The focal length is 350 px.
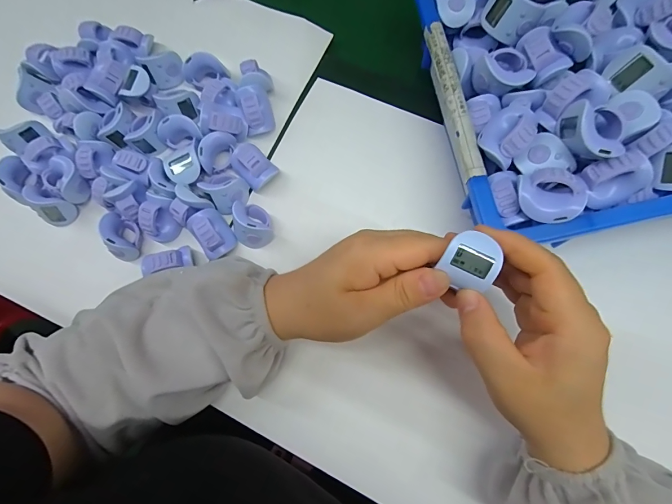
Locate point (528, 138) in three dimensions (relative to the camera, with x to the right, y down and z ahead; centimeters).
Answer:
(12.9, -7.6, 23.6)

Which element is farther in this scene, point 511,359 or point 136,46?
point 136,46

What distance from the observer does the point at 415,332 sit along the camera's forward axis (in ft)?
0.930

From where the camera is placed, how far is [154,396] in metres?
0.222

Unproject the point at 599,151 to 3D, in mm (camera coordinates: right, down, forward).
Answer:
(163, -62, 218)

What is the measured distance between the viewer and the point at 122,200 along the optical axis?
29.6 cm

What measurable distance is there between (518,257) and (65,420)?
290 mm

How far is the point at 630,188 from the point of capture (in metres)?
0.234

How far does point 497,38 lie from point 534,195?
14.5 cm

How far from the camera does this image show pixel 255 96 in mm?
314

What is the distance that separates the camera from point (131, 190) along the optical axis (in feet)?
0.976

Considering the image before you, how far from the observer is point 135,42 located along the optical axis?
1.142 ft

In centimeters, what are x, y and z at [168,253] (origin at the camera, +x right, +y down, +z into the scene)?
(-13.7, 0.1, 28.9)

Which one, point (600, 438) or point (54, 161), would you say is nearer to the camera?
point (600, 438)

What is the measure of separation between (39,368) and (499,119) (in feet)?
1.170

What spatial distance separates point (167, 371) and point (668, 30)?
1.339 feet

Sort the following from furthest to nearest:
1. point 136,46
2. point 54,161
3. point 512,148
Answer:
point 136,46, point 54,161, point 512,148

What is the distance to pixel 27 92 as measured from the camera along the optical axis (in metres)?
0.339

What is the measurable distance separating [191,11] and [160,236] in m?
1.024

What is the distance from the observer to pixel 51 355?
0.233 meters

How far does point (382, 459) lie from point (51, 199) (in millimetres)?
354

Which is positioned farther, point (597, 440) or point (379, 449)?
point (379, 449)

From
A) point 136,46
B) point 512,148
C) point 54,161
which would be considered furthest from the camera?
point 136,46
